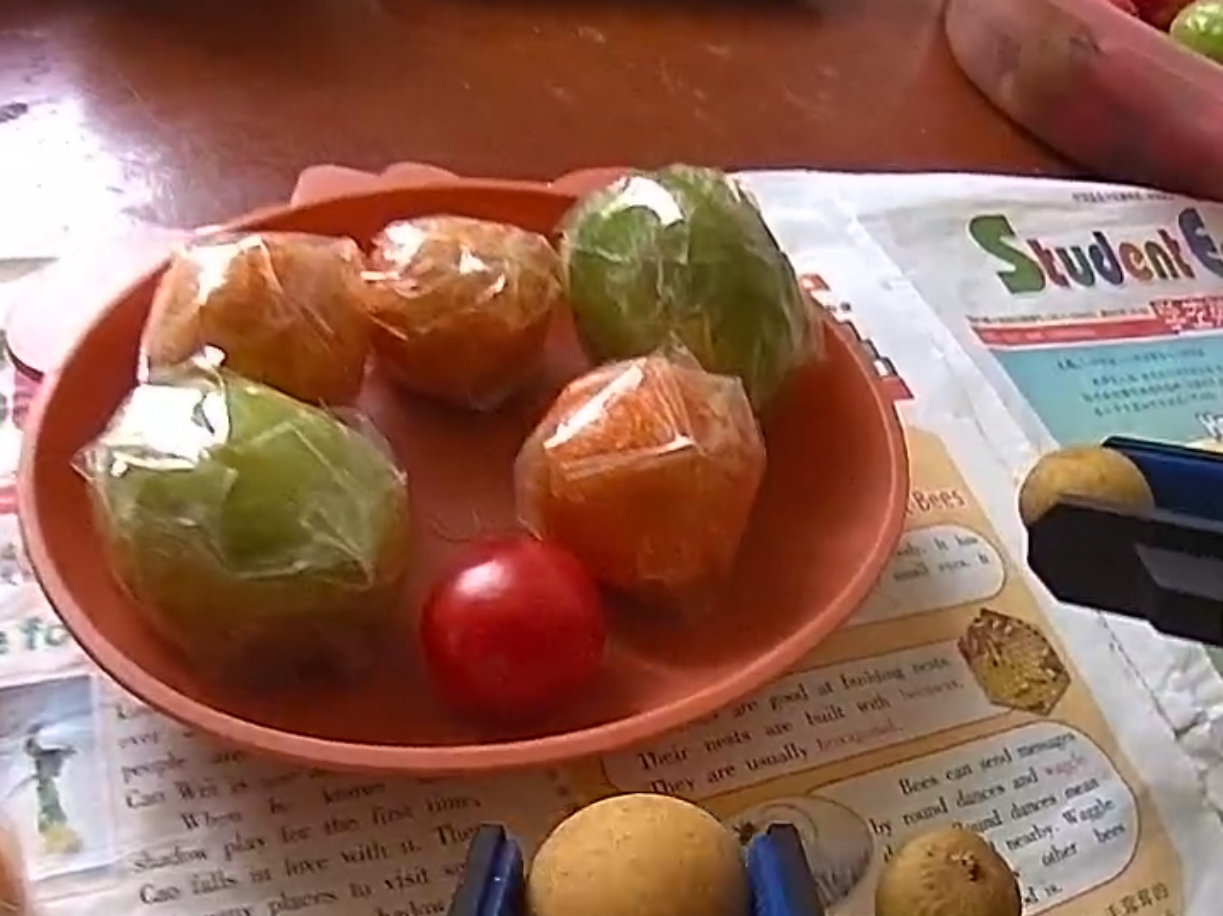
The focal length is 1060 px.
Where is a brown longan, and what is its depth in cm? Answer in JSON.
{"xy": [635, 910], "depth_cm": 11.0}
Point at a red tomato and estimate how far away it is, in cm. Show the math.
Position in the image: (512, 625)
Opposite edges: (417, 636), (608, 636)
Size in the image = 608 − 417 = 191 px
True size ≈ 2.9 cm
Depth = focal length × true size ÷ size in the image = 1060 × 2.9 ÷ 191 = 16.1 cm
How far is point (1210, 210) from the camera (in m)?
0.327
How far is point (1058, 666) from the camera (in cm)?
20.4
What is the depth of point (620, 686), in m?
0.171
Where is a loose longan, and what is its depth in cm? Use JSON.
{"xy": [947, 901], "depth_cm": 14.9}
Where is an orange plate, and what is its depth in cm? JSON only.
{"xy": [802, 616], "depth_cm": 17.0}
